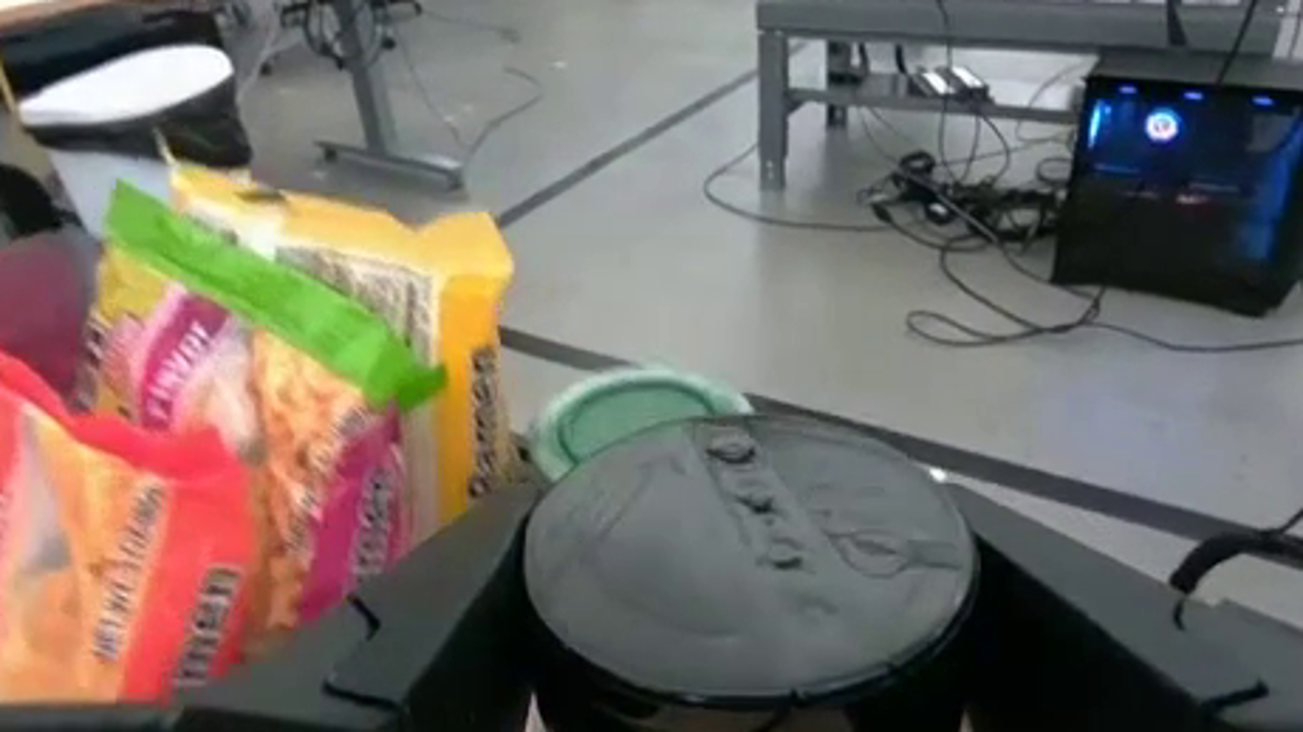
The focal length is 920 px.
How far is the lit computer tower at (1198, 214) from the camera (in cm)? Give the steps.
Physical size ≈ 45.2 cm
Endpoints: (1184, 298), (1222, 87)
Size in the image = √((1222 − 1184)² + (298 − 87)²) = 214 px
Distance from the camera = focal length × physical size ÷ size in the image = 920 × 45.2 ÷ 214 = 194.3 cm
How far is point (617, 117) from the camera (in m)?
3.338
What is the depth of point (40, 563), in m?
0.175
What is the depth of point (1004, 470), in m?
1.601
